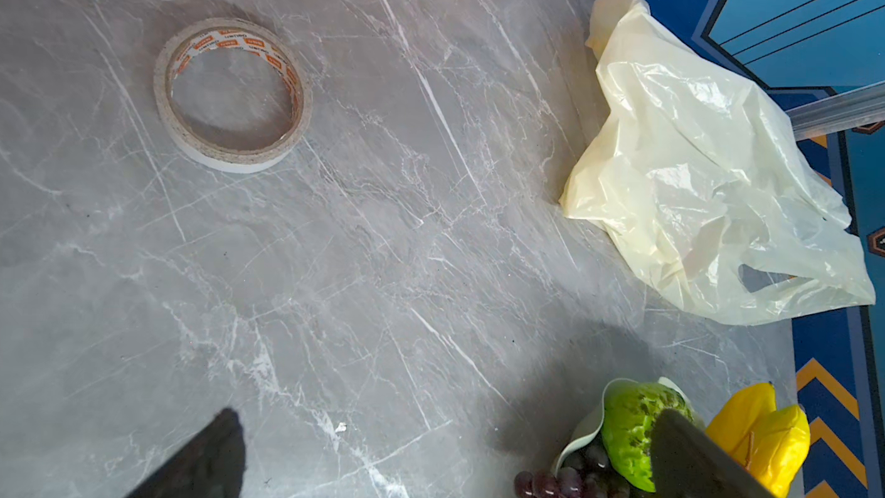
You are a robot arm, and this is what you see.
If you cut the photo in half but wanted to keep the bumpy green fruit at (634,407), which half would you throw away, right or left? Left.
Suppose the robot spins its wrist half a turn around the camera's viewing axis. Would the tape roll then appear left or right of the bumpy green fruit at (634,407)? Right.
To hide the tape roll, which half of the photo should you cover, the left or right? Left.
